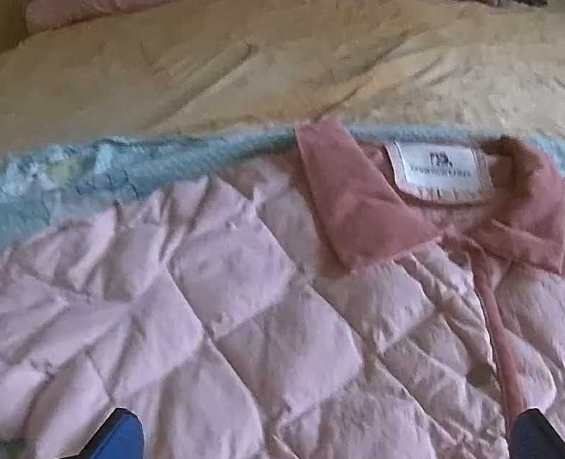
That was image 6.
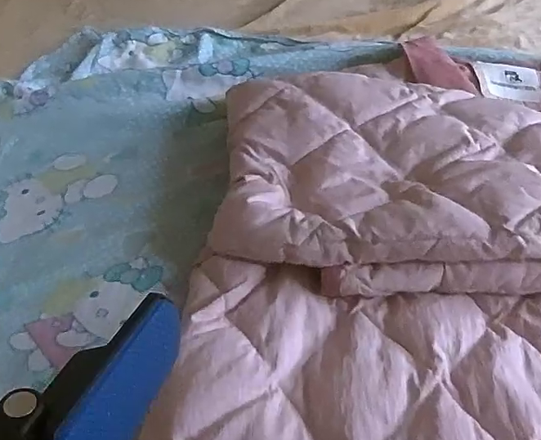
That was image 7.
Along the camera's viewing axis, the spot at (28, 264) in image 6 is 31 cm out.
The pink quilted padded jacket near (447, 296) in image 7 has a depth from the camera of 31 cm.
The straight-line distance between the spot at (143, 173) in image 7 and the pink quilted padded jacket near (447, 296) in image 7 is 27 cm.
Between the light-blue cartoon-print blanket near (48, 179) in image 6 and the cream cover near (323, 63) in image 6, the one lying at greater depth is the cream cover.
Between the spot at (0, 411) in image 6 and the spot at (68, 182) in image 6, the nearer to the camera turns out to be the spot at (0, 411) in image 6.
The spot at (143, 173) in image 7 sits 43 cm from the camera.
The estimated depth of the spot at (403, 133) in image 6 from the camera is 42 cm.
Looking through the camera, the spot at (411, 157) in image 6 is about 37 cm away.
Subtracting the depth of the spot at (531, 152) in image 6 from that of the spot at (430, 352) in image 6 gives -11 cm.
